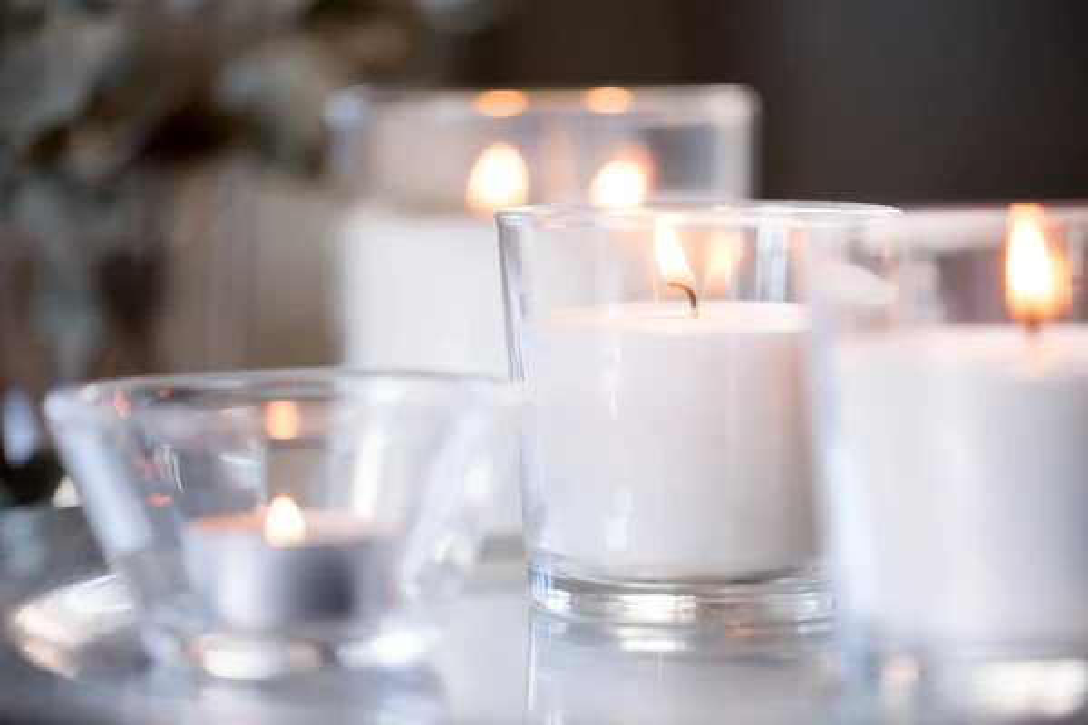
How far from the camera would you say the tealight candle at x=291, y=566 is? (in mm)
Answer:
494
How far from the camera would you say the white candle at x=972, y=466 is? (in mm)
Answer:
476
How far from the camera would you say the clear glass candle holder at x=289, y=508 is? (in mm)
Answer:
521
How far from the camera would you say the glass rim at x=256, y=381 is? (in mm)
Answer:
555
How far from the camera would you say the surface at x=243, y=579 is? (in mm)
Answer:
495
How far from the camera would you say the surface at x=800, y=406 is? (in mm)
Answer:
533
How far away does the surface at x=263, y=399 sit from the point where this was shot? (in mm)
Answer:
554
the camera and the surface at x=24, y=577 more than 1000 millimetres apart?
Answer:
Nope.
